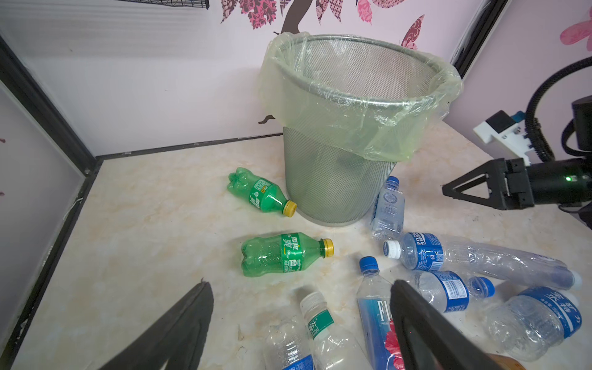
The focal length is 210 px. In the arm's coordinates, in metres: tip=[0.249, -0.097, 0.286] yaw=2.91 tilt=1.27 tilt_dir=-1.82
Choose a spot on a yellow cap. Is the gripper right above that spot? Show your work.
Yellow cap: pixel (290, 206)
Where the gripper would land: (289, 363)
Error right in the image ≈ -0.002 m
Error up in the image ≈ 0.231 m
Image right, in the arm's axes = (cos(yaw), sin(yaw)) = (cos(2.91), sin(2.91)) = (-0.973, 0.230)
Image up, in the arm's axes = (-sin(yaw), cos(yaw)) = (-0.230, -0.973)
Move = error right × image right + error up × image up = -0.002 × (-0.973, 0.230) + 0.231 × (-0.230, -0.973) = (-0.051, -0.225) m
Target = tip + move = (0.249, -0.097) + (-0.051, -0.225) = (0.198, -0.322) m
Distance to move = √((-0.051)² + (-0.225)²) = 0.231 m
Lined up (within 0.02 m)? 0.231 ≥ 0.02, so no
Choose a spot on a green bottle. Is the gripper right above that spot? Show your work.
Green bottle: pixel (286, 252)
Where the gripper would land: (289, 363)
Error right in the image ≈ -0.007 m
Error up in the image ≈ 0.131 m
Image right, in the arm's axes = (cos(yaw), sin(yaw)) = (cos(2.91), sin(2.91)) = (-0.973, 0.230)
Image up, in the arm's axes = (-sin(yaw), cos(yaw)) = (-0.230, -0.973)
Move = error right × image right + error up × image up = -0.007 × (-0.973, 0.230) + 0.131 × (-0.230, -0.973) = (-0.023, -0.129) m
Target = tip + move = (0.249, -0.097) + (-0.023, -0.129) = (0.226, -0.226) m
Distance to move = √((-0.023)² + (-0.129)²) = 0.131 m
Lined up (within 0.02 m)? 0.131 ≥ 0.02, so no
